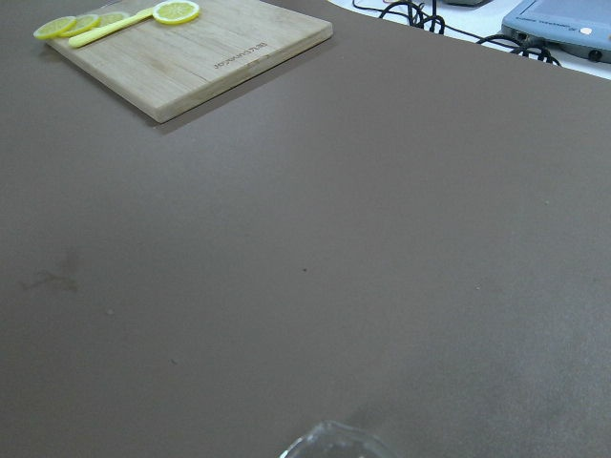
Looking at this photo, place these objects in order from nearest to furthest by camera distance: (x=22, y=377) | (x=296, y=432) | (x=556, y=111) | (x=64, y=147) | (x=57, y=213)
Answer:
(x=296, y=432) → (x=22, y=377) → (x=57, y=213) → (x=556, y=111) → (x=64, y=147)

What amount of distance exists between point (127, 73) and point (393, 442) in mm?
444

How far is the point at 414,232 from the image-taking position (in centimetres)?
29.9

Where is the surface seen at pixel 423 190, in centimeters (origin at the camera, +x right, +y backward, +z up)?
(8.6, -32.7, 2.8)

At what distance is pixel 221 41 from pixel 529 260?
0.407 meters

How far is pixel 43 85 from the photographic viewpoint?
0.513 metres

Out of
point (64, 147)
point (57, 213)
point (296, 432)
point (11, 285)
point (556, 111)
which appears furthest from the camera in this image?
point (64, 147)

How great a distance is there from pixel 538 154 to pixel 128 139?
356 millimetres

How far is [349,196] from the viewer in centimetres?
33.0

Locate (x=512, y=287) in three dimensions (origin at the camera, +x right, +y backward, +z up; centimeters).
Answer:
(12.2, -26.2, -3.6)

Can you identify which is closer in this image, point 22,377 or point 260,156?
point 22,377

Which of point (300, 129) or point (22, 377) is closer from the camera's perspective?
point (22, 377)

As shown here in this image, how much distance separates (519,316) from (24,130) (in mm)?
475

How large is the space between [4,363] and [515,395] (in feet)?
0.932

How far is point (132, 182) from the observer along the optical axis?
0.367m

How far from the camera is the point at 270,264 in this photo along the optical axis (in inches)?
11.46

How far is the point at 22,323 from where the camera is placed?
0.277 m

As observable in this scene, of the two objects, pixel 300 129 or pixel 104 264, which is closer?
pixel 104 264

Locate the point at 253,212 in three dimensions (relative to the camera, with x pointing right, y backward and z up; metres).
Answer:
(-0.040, -0.328, 0.011)

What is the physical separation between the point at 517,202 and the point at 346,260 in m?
0.130

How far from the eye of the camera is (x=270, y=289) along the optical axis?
0.911 feet

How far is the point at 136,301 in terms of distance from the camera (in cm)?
28.1

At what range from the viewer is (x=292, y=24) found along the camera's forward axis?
524 mm
